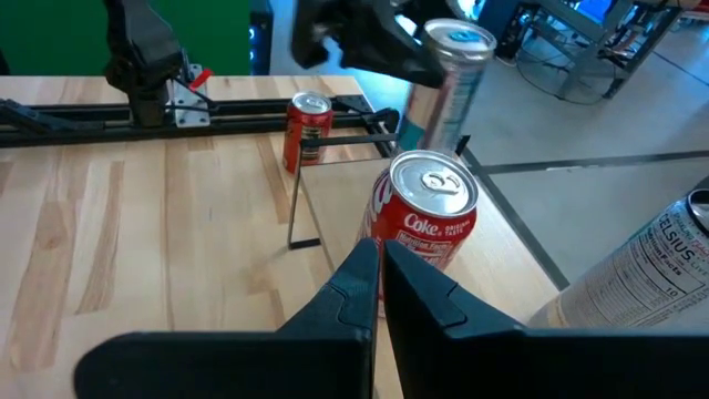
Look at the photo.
Operator: Please report the distance between the lens and the spot at pixel (172,308). Measure in m. Number only.
Robot: 0.399
Operator: Could you tell me how far apart the spot at pixel (304,225) and the spot at pixel (429,180) really are (m)? Number only.
Robot: 0.324
Operator: What's the spatial distance between the spot at pixel (648,220) and the spot at pixel (619,20) (m)? Number only.
Robot: 1.592
Operator: what depth is the spot at pixel (304,225) at
Measure in m. Number only.
Robot: 0.511
Operator: what is distance between the spot at pixel (168,192) and the spot at pixel (172,308)
Measure in m. Number only.
Robot: 0.181
